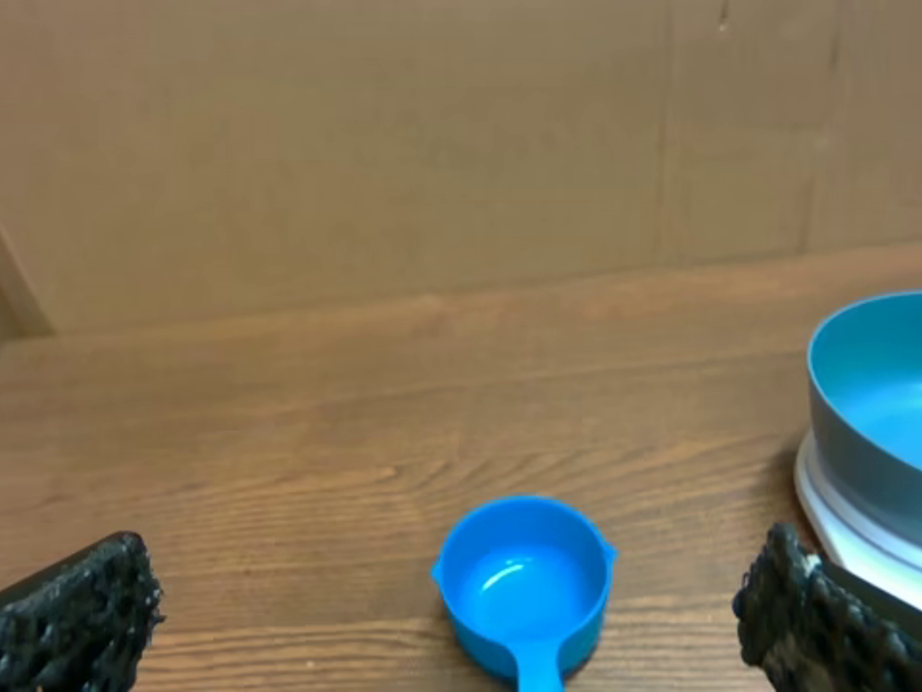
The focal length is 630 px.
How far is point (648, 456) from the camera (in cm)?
42.8
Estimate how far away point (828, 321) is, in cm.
35.3
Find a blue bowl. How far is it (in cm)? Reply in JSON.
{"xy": [525, 564], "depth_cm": 36.0}
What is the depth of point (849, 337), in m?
0.367
